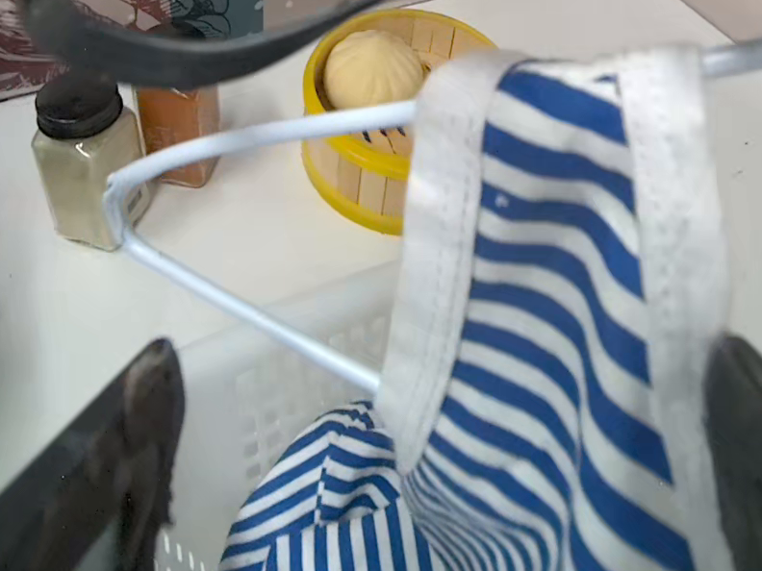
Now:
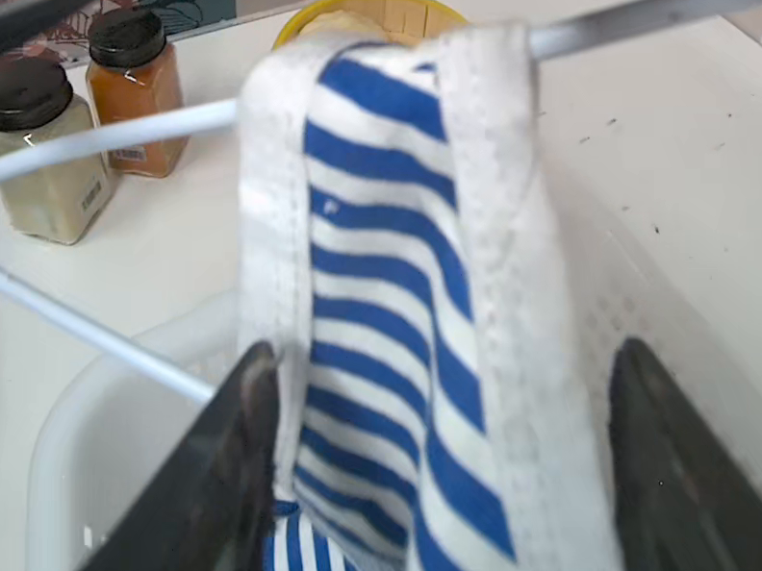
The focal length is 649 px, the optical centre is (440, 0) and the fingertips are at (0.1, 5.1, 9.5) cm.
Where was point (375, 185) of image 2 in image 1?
[547, 182]
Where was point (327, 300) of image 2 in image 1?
[483, 284]
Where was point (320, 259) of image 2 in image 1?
[483, 247]
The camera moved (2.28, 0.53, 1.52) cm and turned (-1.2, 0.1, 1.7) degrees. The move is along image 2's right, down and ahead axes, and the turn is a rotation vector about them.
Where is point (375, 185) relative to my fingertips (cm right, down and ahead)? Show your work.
Same point in image 1: (547, 182)
Lens distortion: small
Without the rotation = (547, 182) rotated by (1.2, -0.1, -1.7) degrees = (550, 164)
Shift in x = 550 − 375 = 175 px
Pixels from centre = 550 − 440 = 110 px
Depth = (focal length × move right − pixels from centre × move ahead) / shift = (649 × 2.28 − 110 × 1.52) / 175 = (1479.72 − 167.2) / 175 = 1312.52 / 175 = 7.5 cm
Right of the camera = (x − centre x) × depth / focal length = (375 − 440) × 7.5 / 649 = -0.8 cm
Down from the camera = (y − centre y) × depth / focal length = (185 − 0) × 7.5 / 649 = 2.1 cm
From the fingertips = (right, down, depth) − fingertips = (-0.8, 2.1, 7.5) − (0.1, 5.1, 9.5) = (-0.9, -3.0, -2.0) cm
Between the fingers? no
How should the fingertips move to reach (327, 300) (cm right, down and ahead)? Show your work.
Same point in image 1: (483, 284)
Lens distortion: small
Without the rotation = (483, 284) rotated by (1.2, -0.1, -1.7) degrees = (490, 267)
Shift in x = 490 − 327 = 163 px
Pixels from centre = 490 − 440 = 50 px
Depth = (focal length × move right − pixels from centre × move ahead) / shift = (649 × 2.28 − 50 × 1.52) / 163 = (1479.72 − 76) / 163 = 1403.72 / 163 = 8.6 cm
Right of the camera ≈ -1.5 cm
Down from the camera ≈ 3.7 cm
From the fingertips = (right, down, depth) − fingertips = (-1.5, 3.7, 8.6) − (0.1, 5.1, 9.5) = (-1.6, -1.4, -0.9) cm
Between the fingers? maybe
